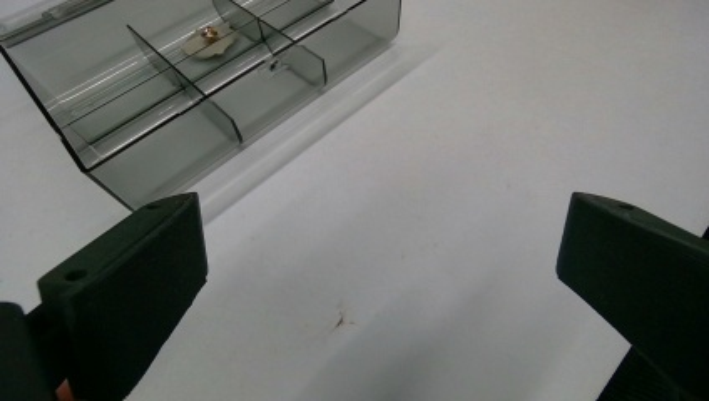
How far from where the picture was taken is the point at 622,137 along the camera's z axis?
0.610 feet

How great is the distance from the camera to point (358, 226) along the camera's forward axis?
167 mm

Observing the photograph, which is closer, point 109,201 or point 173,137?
point 173,137

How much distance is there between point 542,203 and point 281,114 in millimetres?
139

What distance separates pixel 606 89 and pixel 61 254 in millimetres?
297

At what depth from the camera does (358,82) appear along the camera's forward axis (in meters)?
0.217

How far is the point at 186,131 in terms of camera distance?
15.9 centimetres

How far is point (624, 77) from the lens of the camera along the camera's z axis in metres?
0.208

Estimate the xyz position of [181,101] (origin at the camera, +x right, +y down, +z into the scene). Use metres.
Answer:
(-0.100, -0.058, 0.210)

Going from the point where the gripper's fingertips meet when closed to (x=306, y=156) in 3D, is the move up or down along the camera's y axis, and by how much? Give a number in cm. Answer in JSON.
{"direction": "up", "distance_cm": 3.0}

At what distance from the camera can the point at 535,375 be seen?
0.431ft

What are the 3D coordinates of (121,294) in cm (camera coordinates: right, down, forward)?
(-3.9, 1.6, 6.1)

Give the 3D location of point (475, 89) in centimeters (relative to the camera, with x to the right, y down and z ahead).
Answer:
(7.1, -6.4, 20.9)

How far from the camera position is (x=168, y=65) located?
204 millimetres

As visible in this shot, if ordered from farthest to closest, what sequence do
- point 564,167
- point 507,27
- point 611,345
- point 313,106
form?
point 507,27, point 313,106, point 564,167, point 611,345

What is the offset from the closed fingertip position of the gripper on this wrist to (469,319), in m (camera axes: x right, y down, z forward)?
(0.035, 0.041, 0.030)

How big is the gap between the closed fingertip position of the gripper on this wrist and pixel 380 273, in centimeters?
4.9

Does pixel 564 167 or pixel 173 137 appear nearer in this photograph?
pixel 173 137

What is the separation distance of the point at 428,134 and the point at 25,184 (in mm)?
218

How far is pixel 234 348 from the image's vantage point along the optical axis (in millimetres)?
142

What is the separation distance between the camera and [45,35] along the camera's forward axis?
20.1 centimetres

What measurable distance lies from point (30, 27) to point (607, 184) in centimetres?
31.0

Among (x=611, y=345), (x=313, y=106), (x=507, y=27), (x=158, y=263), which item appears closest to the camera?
(x=158, y=263)

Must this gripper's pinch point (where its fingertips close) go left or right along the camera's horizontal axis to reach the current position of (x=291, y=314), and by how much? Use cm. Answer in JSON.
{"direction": "left", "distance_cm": 3.6}

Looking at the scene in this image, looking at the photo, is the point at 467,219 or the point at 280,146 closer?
the point at 467,219

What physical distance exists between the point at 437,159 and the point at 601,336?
10.1 cm

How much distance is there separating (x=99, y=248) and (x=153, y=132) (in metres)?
0.097
